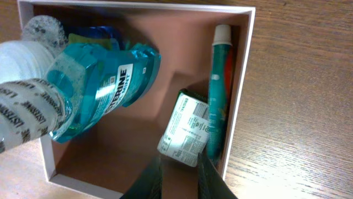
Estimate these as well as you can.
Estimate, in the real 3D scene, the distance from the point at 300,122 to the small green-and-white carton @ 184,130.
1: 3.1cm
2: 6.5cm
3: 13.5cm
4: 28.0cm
3

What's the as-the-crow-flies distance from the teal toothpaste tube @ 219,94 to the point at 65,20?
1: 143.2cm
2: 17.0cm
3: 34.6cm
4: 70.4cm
2

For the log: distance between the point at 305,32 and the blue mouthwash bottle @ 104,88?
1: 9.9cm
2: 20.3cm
2

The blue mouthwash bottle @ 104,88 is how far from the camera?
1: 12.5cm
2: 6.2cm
1

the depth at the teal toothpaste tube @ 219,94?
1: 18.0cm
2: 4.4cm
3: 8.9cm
1

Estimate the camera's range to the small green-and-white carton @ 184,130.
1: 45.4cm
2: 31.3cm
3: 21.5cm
3

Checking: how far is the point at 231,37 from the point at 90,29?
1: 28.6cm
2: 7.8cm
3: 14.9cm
3

